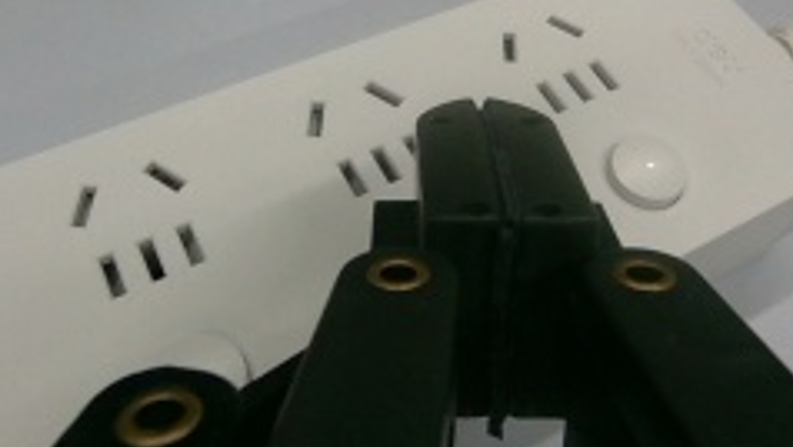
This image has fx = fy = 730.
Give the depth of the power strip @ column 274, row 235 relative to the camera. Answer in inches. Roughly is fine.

About 5 inches.

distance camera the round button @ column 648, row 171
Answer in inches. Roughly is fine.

About 5 inches.

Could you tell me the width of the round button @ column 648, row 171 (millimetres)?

About 14 millimetres.

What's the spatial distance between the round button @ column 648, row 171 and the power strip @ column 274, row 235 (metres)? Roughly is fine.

About 0.07 metres.

